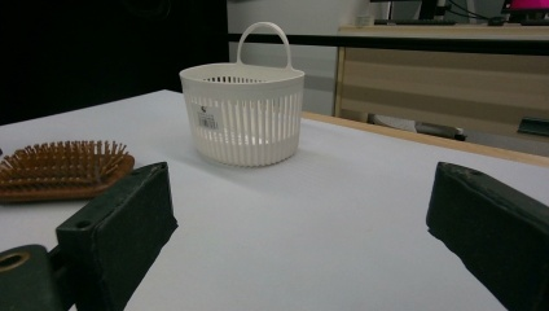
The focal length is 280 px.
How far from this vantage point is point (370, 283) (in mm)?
186

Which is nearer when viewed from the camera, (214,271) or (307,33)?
(214,271)

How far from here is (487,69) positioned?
1.140m

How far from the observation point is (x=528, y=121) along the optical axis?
3.706ft

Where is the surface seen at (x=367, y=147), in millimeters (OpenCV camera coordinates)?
(128, -11, 386)

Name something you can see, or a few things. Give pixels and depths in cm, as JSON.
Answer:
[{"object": "basket", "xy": [242, 113], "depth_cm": 30.0}, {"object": "hairbrush", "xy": [61, 170], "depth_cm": 27.0}]

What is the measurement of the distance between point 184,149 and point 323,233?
235 mm

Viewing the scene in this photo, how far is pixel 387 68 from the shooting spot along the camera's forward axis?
1346 mm

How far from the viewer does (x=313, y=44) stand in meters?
1.187

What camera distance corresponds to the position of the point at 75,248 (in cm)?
5.7

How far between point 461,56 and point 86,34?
5.396 ft

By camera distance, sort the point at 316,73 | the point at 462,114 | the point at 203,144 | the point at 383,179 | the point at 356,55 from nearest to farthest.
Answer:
the point at 383,179 → the point at 203,144 → the point at 462,114 → the point at 356,55 → the point at 316,73

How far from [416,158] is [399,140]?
0.058 meters

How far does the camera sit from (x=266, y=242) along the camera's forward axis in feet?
0.725

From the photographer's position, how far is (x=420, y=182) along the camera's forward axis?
0.300m

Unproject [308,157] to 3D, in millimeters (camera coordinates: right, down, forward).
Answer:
(44, 3, 358)

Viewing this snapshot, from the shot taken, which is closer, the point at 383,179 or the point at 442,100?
the point at 383,179

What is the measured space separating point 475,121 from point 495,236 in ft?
4.766
